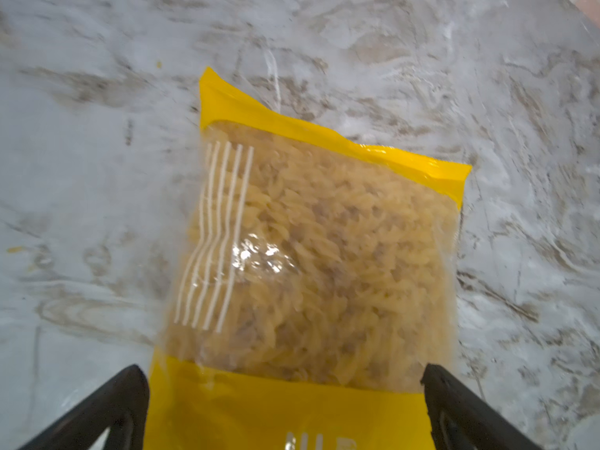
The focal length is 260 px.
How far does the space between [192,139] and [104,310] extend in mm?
107

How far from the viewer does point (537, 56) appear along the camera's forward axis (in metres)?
0.295

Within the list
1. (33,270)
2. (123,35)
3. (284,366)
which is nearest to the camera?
(284,366)

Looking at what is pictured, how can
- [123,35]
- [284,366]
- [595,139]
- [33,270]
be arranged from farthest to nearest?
[595,139] → [123,35] → [33,270] → [284,366]

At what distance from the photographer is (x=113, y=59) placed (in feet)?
0.564

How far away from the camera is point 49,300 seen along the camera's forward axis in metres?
0.131

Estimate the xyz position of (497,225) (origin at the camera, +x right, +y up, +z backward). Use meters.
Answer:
(0.163, -0.001, -0.223)

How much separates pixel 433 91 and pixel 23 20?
0.298 meters

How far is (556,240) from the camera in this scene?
23.6 centimetres

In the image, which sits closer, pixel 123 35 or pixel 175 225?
pixel 175 225

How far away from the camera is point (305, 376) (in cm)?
11.0

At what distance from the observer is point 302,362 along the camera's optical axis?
0.111 m

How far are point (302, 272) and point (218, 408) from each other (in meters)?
0.060

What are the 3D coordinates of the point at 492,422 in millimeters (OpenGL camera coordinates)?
(49, -47, -66)

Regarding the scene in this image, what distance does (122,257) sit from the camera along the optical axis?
145 mm

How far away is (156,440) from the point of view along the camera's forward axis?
0.320 ft

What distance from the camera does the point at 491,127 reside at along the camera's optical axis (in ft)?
0.819

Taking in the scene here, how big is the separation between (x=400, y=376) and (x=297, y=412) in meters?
0.054

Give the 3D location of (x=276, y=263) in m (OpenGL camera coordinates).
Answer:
(-0.011, -0.017, -0.118)

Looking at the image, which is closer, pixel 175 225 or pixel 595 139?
pixel 175 225

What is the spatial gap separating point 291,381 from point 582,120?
1.263 feet

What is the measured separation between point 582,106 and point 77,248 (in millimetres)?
468
